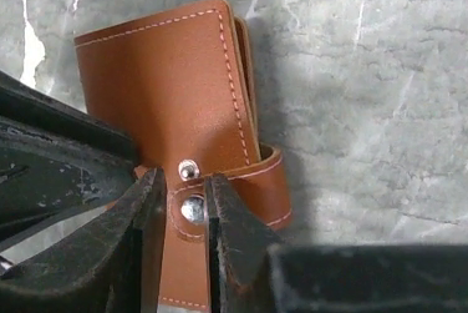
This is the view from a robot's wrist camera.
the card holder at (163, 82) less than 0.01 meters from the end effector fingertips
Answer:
no
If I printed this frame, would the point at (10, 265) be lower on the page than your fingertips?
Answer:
yes
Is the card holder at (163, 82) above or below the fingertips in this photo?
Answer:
above
